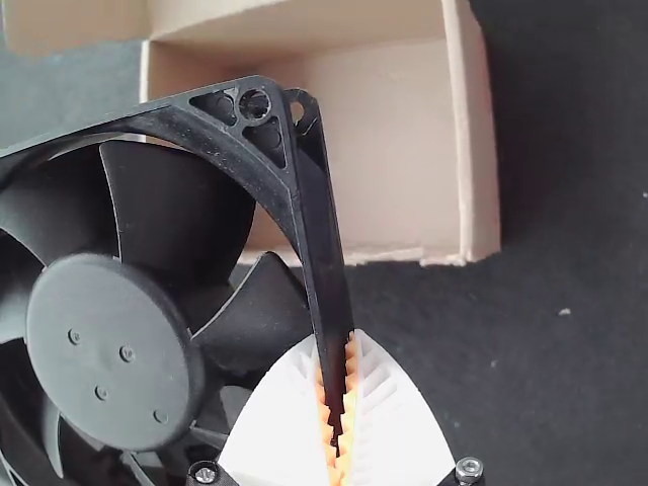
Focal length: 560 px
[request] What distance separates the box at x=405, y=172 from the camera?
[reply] Depth: 31.8 cm.
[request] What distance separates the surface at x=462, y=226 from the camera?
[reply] Depth: 21.8 cm.
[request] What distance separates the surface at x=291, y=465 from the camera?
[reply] Depth: 10.3 cm.
